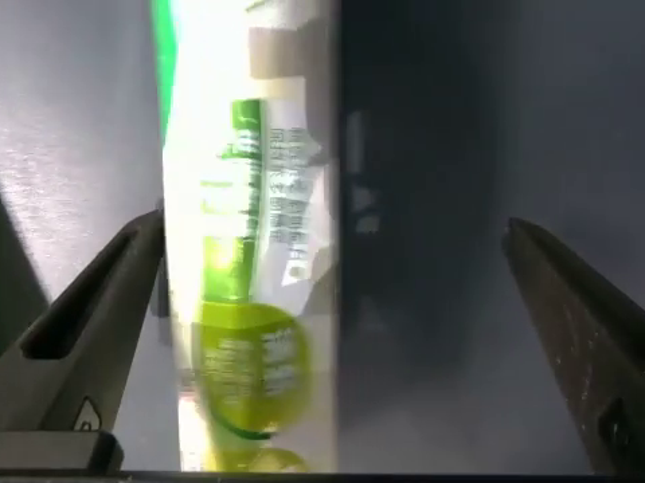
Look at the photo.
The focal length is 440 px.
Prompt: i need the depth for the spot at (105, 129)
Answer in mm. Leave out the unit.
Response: 113

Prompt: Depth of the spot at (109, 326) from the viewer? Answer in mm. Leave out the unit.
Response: 85

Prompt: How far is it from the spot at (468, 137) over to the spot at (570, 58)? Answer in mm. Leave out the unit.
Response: 40

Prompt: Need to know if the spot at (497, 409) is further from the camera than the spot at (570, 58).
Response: yep

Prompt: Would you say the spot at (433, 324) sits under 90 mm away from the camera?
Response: nope

